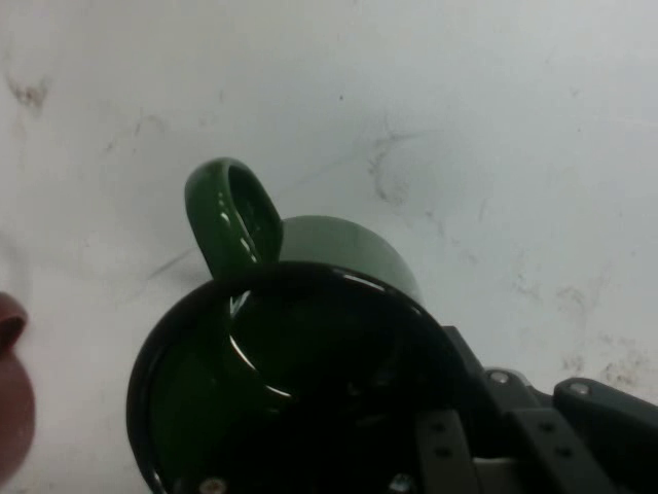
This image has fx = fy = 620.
<question>the depth at the point at (140, 58)?</question>
<answer>28.9 cm</answer>
<question>the depth at the point at (205, 72)?</question>
<answer>28.8 cm</answer>
<question>the depth at the point at (533, 315)?</question>
<answer>28.5 cm</answer>
<question>the depth at the point at (584, 112)?</question>
<answer>28.1 cm</answer>
<question>the depth at the point at (11, 21)?</question>
<answer>29.2 cm</answer>
<question>the depth at the point at (486, 144)?</question>
<answer>28.3 cm</answer>
<question>What depth does the camera see the point at (16, 322) at?</question>
<answer>29.2 cm</answer>
<question>need distance the point at (486, 144) to the point at (140, 58)</question>
<answer>16.4 cm</answer>
